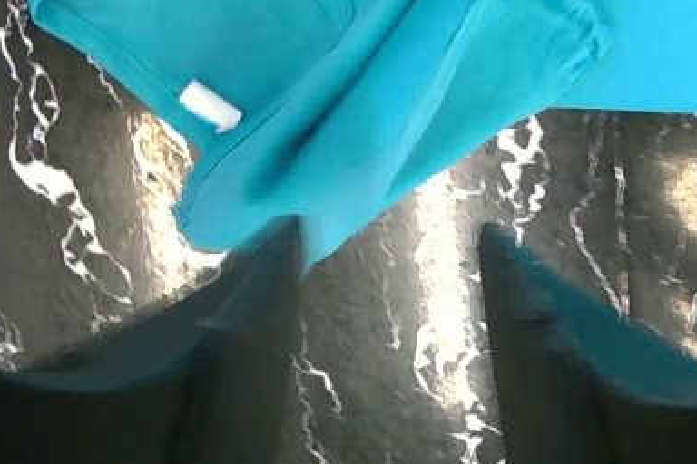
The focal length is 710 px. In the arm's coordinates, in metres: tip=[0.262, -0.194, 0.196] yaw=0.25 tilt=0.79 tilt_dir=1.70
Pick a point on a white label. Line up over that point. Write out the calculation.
White label: pixel (202, 104)
Going straight down, the gripper lands at: (351, 168)
Gap right in the image ≈ -0.064 m
Gap up in the image ≈ 0.025 m
Image right, in the arm's axes = (cos(yaw), sin(yaw)) = (cos(0.25), sin(0.25)) = (0.969, 0.247)
Image up, in the arm's axes = (-sin(yaw), cos(yaw)) = (-0.247, 0.969)
Move = gap right · image right + gap up · image up = -0.064 · (0.969, 0.247) + 0.025 · (-0.247, 0.969) = (-0.068, 0.008) m
Goal = tip + move = (0.262, -0.194) + (-0.068, 0.008) = (0.194, -0.186) m
Distance to move = √((-0.068)² + 0.008²) = 0.068 m
Lined up to begin with (within 0.02 m)? 0.068 ≥ 0.02, so no
